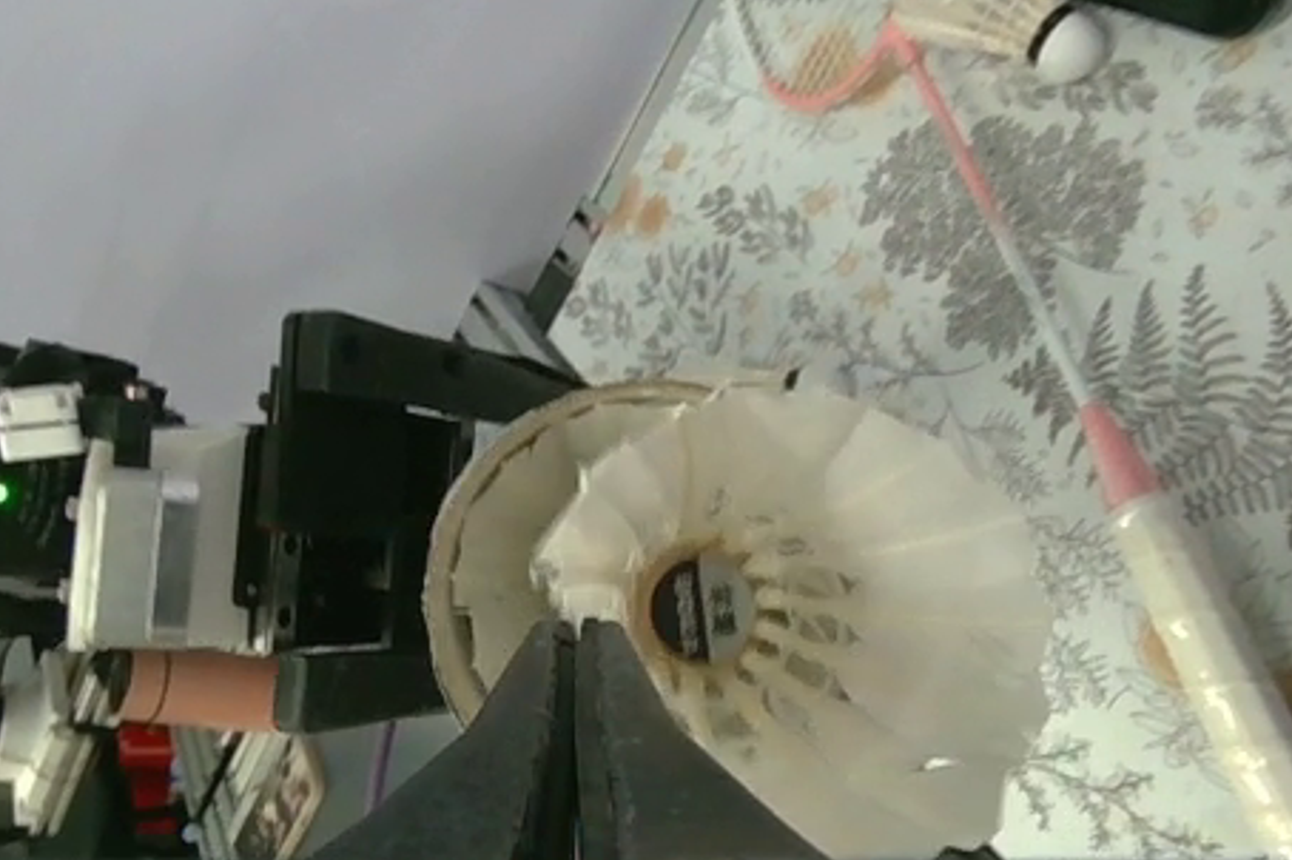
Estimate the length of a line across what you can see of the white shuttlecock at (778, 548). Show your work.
Real span ≈ 6.8 cm
Edge pixels: (652, 431), (1012, 767)
Span in pixels = √((1012 − 652)² + (767 − 431)²) = 492 px
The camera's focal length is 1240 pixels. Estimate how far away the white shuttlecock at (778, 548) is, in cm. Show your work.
Depth = focal length × real span ÷ span in pixels = 1240 × 6.8 ÷ 492 = 17.1 cm
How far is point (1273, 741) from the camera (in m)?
0.382
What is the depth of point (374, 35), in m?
0.774
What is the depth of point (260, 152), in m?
0.787
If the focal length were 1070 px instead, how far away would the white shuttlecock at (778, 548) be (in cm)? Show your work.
Depth = focal length × real span ÷ span in pixels = 1070 × 6.8 ÷ 492 = 14.8 cm
